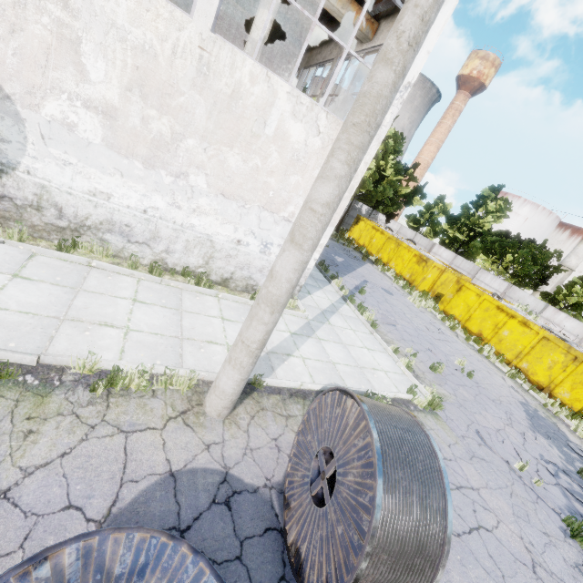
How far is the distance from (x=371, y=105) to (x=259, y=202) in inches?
198

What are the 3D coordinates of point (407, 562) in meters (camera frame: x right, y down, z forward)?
(1.04, 2.43, 2.62)

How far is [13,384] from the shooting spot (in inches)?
149

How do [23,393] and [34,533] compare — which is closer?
[34,533]

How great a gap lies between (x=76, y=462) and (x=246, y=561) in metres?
2.26

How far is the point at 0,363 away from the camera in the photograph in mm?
3631

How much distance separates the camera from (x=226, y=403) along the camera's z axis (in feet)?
15.1

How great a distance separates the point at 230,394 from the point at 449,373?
9786 mm

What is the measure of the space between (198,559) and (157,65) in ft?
25.3

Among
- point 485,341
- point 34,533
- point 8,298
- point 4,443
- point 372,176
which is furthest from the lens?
point 372,176

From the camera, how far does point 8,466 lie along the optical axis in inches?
121

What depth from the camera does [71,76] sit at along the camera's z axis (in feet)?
17.9

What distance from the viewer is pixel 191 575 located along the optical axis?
2.34m

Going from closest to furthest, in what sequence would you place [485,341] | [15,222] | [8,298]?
[8,298] → [15,222] → [485,341]

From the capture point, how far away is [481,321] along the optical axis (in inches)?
701

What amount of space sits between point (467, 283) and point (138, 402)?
66.5 ft

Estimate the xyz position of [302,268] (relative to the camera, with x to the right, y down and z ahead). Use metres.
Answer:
(0.15, -0.30, 3.78)

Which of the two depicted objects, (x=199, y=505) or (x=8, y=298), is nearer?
(x=199, y=505)

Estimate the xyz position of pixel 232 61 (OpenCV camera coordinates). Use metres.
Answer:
(-1.23, -4.80, 6.08)

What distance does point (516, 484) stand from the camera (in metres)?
6.98

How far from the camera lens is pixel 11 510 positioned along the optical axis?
9.25ft

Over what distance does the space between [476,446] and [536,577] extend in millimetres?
2867

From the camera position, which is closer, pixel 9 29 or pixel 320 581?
pixel 320 581
